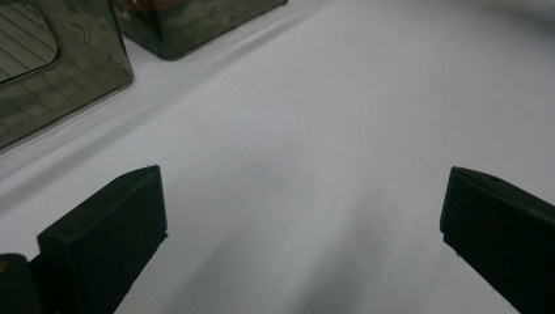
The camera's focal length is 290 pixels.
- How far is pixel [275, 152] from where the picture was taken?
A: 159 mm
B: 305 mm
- A
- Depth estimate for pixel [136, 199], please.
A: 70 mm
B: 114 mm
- A
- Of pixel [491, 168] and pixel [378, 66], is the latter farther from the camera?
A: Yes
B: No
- A
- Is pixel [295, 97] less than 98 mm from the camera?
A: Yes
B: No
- B
